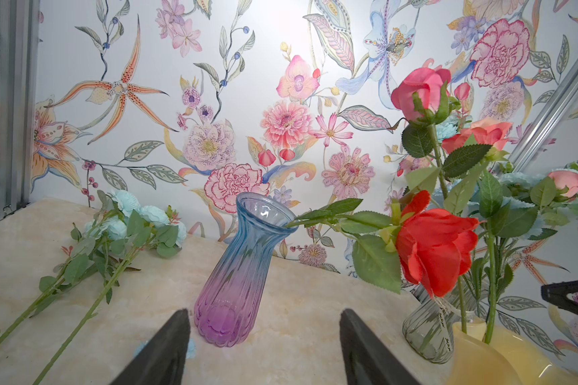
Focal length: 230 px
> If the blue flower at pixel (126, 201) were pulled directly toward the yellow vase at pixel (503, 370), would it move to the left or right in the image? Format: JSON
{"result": "right"}
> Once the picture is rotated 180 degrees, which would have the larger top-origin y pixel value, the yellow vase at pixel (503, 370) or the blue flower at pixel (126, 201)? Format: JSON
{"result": "the blue flower"}
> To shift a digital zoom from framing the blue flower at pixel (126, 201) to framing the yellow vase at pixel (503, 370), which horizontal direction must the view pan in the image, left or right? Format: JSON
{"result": "right"}
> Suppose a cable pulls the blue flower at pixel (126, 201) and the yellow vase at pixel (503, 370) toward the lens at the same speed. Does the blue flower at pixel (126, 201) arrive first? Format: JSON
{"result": "no"}
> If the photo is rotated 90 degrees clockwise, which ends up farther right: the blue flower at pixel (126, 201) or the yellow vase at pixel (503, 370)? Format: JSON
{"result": "the blue flower"}
